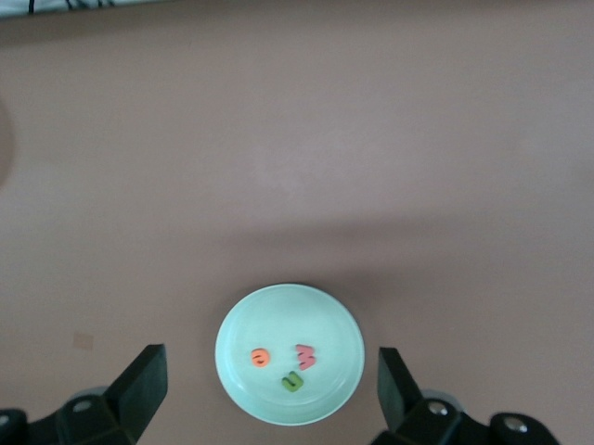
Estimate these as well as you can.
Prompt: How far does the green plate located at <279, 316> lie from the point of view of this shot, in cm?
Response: approximately 49.5cm

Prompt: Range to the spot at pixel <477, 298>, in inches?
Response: approximately 19.0in

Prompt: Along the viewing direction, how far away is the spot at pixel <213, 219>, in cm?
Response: approximately 49.2cm

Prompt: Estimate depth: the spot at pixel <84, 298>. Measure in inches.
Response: approximately 20.2in

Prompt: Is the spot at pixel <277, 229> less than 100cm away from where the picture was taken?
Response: yep

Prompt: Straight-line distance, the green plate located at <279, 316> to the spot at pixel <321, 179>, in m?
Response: approximately 0.196m

